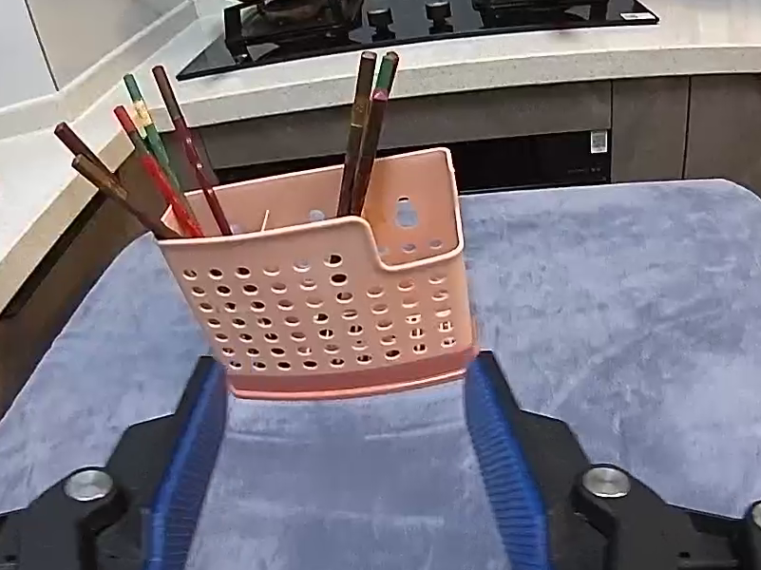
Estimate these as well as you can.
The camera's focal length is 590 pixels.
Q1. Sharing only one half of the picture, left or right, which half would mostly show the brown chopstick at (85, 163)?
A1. left

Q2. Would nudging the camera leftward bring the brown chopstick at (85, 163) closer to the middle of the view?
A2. yes

